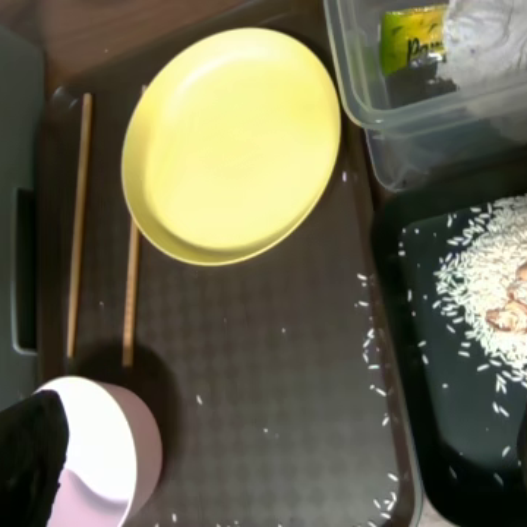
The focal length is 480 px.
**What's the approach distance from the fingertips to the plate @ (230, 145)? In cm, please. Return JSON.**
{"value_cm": 30.5}

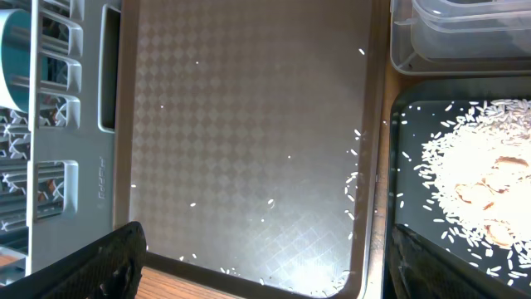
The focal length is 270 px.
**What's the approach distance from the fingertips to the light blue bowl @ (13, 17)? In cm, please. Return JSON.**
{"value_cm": 23.5}

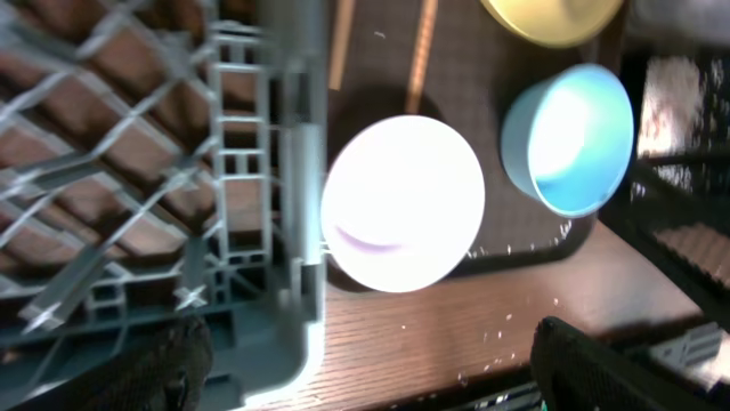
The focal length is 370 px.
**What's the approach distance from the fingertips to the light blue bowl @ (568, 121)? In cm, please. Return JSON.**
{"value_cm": 27.3}

